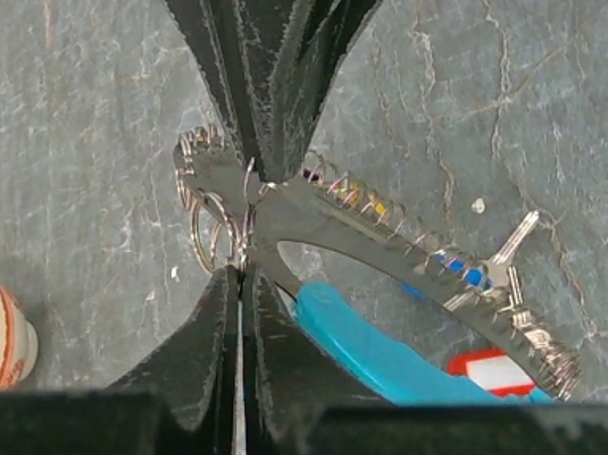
Estimate the distance between the camera and the spot at (121, 211). Roughly is fine. Answer: Looking through the camera, the spot at (121, 211) is about 45cm away.
What's the z-distance of the spot at (83, 121) from the camera? Roughly is fine. Answer: The distance from the camera to the spot at (83, 121) is 50cm.
How far off is the spot at (507, 208) from whoever took this picture? Roughly is fine. Answer: The spot at (507, 208) has a depth from the camera of 32cm.
The spot at (562, 5) and the spot at (88, 46): which of them is farther from the lens? Answer: For the spot at (562, 5) versus the spot at (88, 46), the deeper object is the spot at (88, 46).
Need the closer of the spot at (318, 45) and the spot at (491, 165) to the camera. Answer: In the depth comparison of the spot at (318, 45) and the spot at (491, 165), the closer one is the spot at (318, 45).
